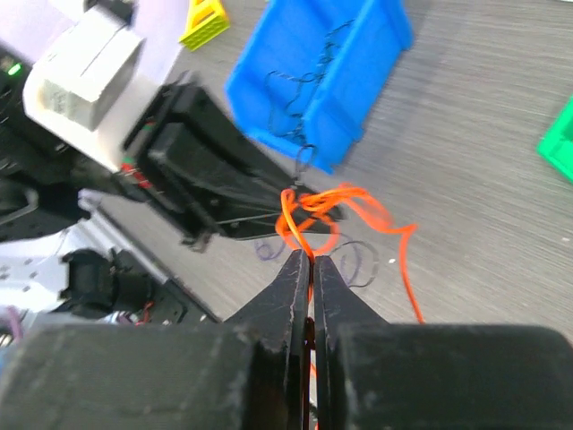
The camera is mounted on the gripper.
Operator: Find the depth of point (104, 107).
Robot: 196 millimetres
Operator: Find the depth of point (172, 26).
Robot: 818 millimetres
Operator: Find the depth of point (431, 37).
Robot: 479 millimetres
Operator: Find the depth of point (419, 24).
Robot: 493 millimetres
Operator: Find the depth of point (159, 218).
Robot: 688 millimetres
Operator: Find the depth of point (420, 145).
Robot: 452 millimetres
